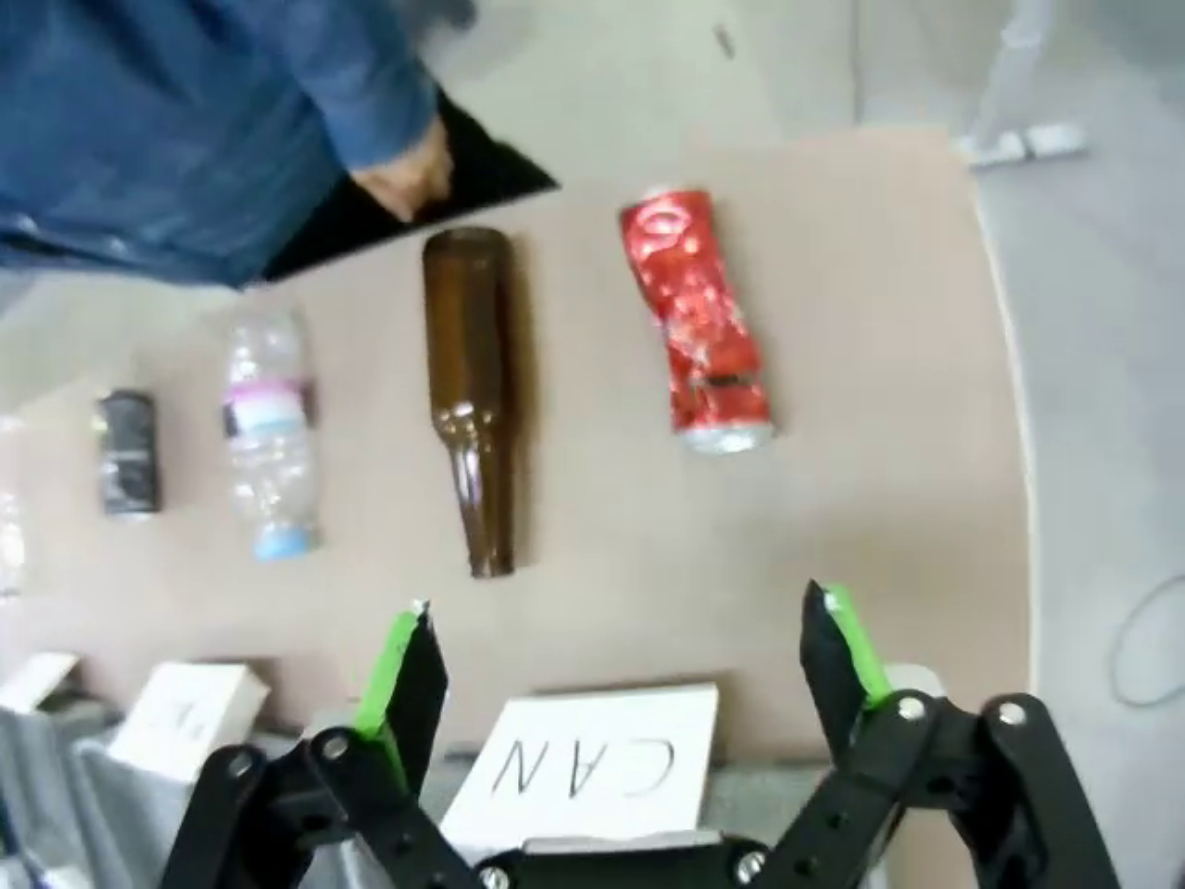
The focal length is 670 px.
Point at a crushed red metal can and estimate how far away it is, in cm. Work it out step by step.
Pixel: (697, 319)
Opposite edges: (662, 191), (733, 451)
Span in the image = sqrt((733 - 662)^2 + (451 - 191)^2) = 270 px
Real span: about 13.4 cm
Depth = focal length * real span / span in the image = 670 * 13.4 / 270 = 33.3 cm
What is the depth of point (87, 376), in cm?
56.3
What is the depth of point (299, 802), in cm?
9.1
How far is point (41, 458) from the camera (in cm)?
60.3
